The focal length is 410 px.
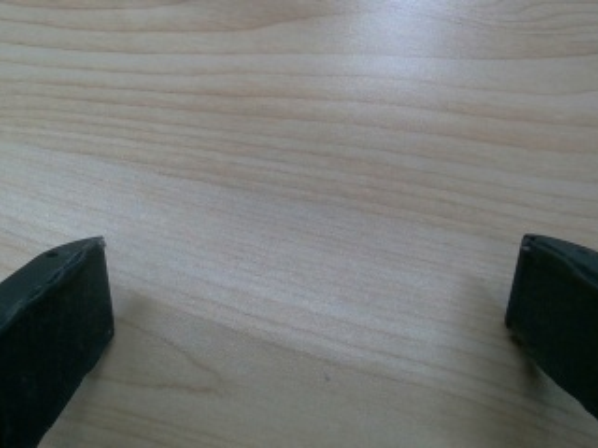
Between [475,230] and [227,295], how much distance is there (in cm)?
6.7

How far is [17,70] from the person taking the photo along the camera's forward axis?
13.1 centimetres

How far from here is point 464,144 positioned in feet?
0.398

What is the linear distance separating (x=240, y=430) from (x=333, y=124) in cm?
8.6

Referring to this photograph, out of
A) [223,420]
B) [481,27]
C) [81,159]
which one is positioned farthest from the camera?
[481,27]

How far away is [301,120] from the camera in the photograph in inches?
4.88

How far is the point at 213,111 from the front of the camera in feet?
0.409

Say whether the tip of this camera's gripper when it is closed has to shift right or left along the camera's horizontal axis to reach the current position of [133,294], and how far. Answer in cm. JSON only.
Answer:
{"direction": "left", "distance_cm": 4.3}

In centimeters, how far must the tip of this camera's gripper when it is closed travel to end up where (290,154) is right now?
2.8

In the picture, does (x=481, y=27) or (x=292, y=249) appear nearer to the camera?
(x=292, y=249)

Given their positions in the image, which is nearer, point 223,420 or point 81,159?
point 223,420

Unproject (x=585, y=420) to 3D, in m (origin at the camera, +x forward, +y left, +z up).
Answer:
(0.090, -0.061, -0.042)

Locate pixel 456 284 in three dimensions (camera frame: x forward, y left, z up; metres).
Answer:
(0.102, -0.039, -0.015)

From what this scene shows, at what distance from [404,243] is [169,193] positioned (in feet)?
0.213

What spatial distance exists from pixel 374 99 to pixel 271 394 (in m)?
0.091

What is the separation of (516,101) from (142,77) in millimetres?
119

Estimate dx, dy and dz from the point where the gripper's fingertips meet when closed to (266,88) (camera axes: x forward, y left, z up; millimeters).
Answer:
(17, 12, 50)

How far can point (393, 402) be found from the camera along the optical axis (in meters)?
0.090

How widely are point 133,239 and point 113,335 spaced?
0.082 ft

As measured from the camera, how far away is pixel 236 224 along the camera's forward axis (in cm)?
10.8

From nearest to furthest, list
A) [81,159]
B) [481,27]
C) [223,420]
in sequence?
[223,420], [81,159], [481,27]

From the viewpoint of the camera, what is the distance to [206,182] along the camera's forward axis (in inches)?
4.46

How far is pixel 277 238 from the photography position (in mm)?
106

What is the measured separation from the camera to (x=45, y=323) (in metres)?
0.062

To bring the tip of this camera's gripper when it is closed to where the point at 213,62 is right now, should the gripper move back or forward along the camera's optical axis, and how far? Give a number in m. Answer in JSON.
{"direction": "forward", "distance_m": 0.021}

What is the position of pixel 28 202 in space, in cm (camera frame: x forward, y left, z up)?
(10.9, 7.6, 0.6)

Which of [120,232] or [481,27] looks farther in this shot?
[481,27]
